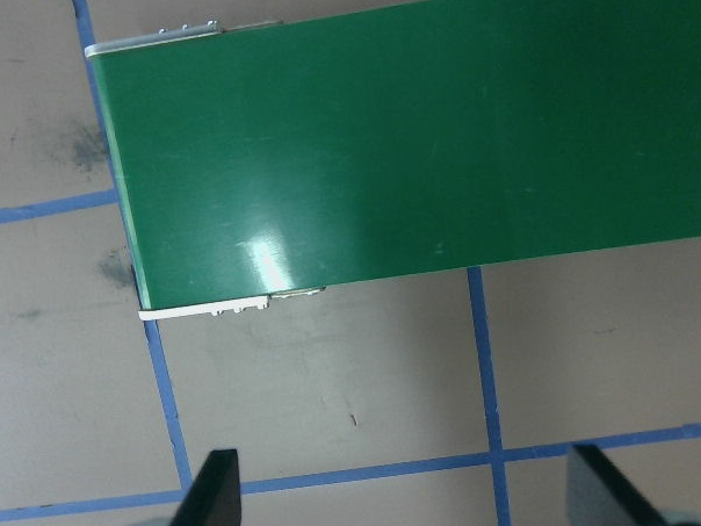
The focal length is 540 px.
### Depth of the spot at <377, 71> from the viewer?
Roughly 297 millimetres.

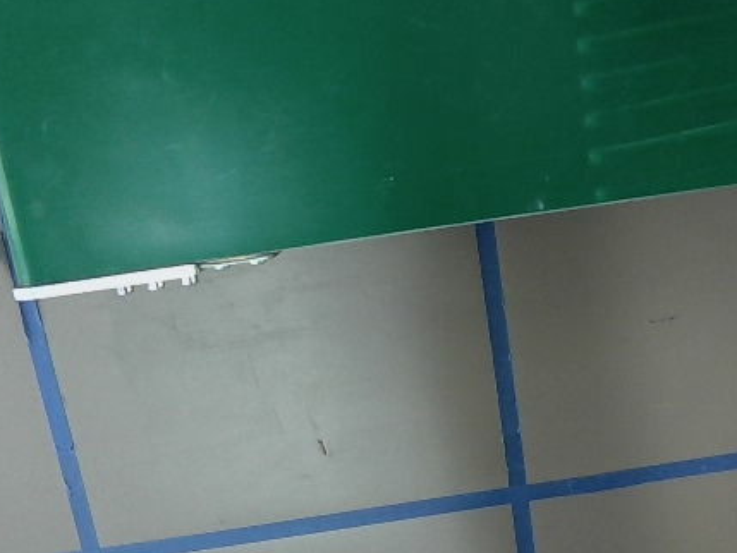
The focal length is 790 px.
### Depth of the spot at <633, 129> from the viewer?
Roughly 327 millimetres.

